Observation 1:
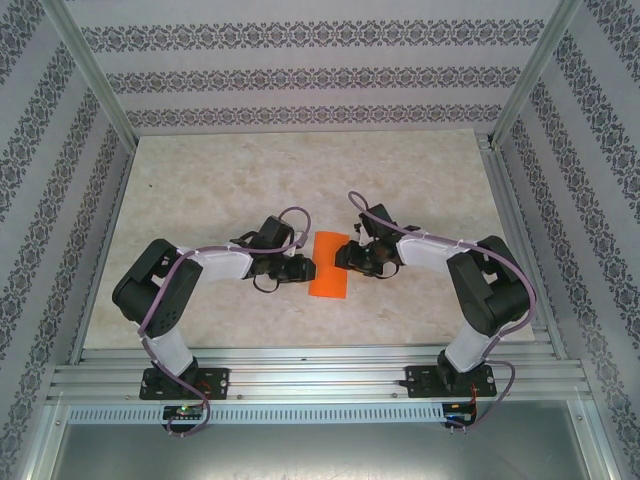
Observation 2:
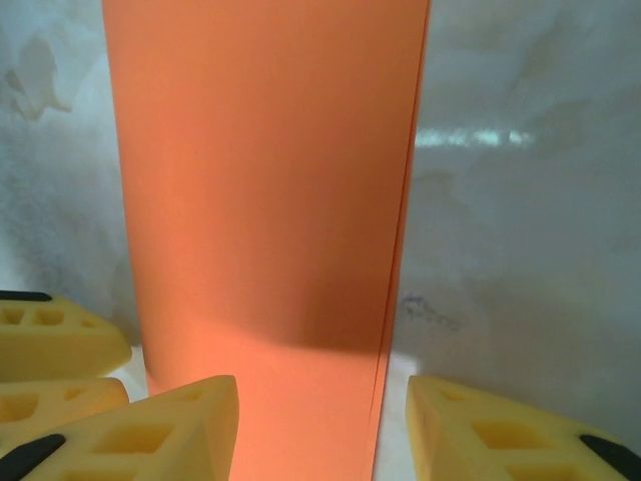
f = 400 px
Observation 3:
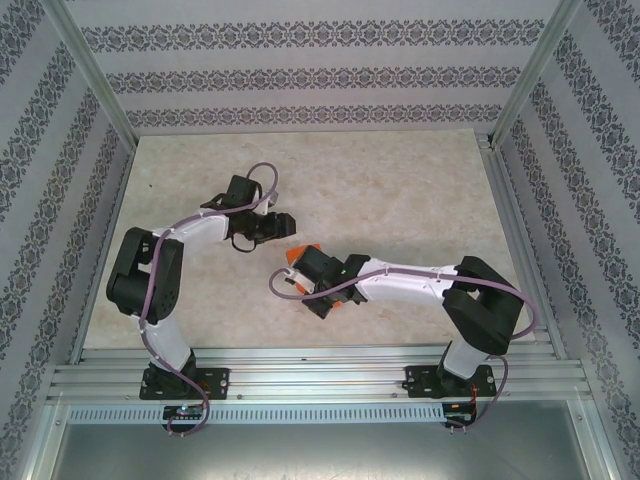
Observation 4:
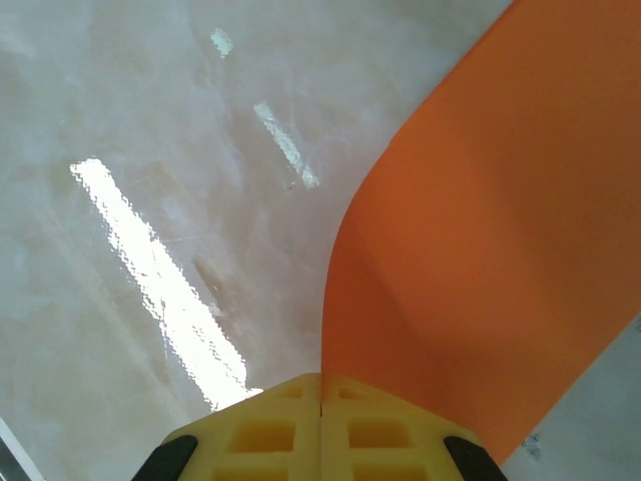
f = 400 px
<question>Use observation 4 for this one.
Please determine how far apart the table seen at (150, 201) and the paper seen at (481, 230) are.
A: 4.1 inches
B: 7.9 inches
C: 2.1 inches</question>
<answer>A</answer>
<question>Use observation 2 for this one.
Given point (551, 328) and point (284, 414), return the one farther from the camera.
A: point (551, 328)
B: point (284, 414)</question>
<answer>B</answer>
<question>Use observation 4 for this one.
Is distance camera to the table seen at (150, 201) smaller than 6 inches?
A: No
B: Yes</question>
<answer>B</answer>
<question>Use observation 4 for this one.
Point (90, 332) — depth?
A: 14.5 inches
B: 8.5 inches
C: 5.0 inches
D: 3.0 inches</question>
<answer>C</answer>
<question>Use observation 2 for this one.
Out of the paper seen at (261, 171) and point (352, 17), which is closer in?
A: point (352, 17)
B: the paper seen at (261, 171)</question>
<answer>A</answer>
